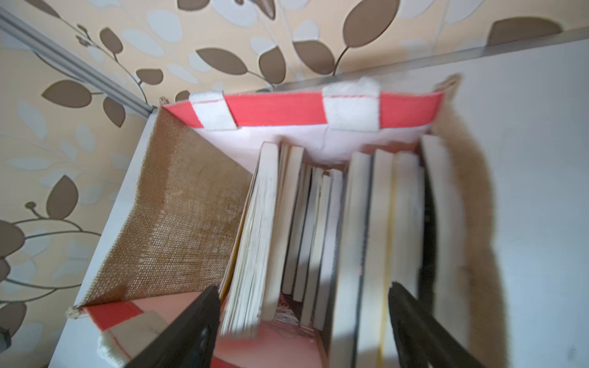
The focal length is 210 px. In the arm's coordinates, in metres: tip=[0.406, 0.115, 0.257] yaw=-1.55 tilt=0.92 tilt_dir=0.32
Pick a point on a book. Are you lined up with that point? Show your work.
Book: pixel (317, 171)
Going straight down, the gripper lands at: (330, 290)
Gap right in the picture ~ -0.019 m
Gap up in the picture ~ 0.107 m
Picture right, in the arm's axes = (cos(yaw), sin(yaw)) = (cos(-1.55), sin(-1.55)) = (0.021, -1.000)
Picture up, in the arm's axes = (-sin(yaw), cos(yaw)) = (1.000, 0.021)
Move = gap right * picture right + gap up * picture up = -0.019 * (0.021, -1.000) + 0.107 * (1.000, 0.021) = (0.107, 0.021) m
Goal = tip + move = (0.406, 0.115) + (0.107, 0.021) = (0.513, 0.136) m
Distance to move = sqrt(0.107**2 + 0.021**2) = 0.109 m
Lined up (within 0.02 m)? 0.109 >= 0.02, so no
